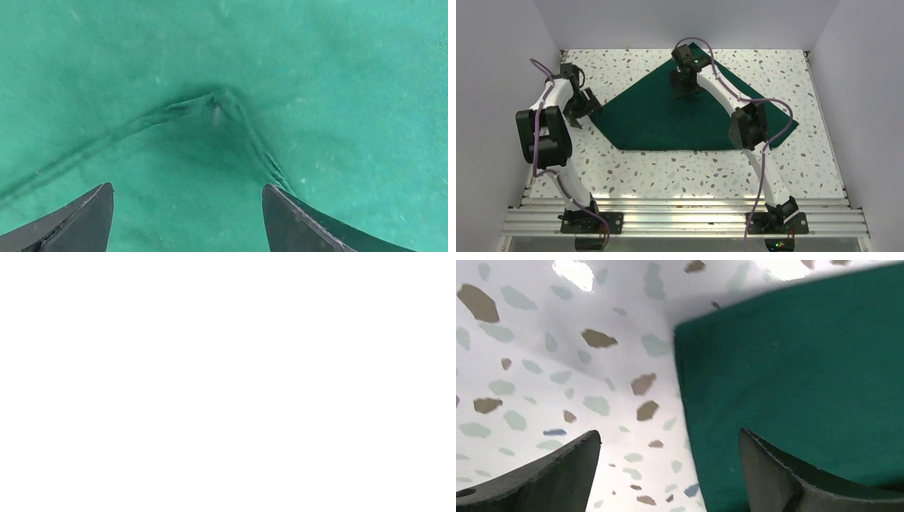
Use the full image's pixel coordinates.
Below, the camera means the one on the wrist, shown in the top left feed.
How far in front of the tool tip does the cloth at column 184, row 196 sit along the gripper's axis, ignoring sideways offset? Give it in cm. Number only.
2.7
